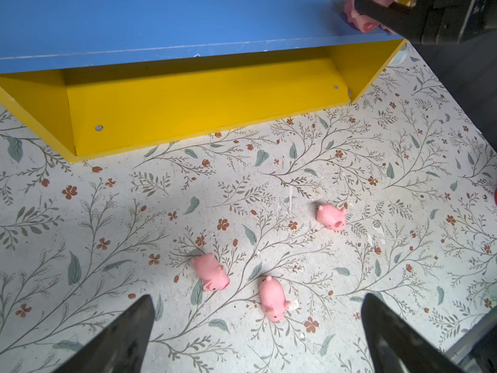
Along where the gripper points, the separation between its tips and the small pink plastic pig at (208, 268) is 117mm.
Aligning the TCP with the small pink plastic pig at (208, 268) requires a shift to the left.
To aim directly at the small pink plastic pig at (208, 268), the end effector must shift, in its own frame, down.
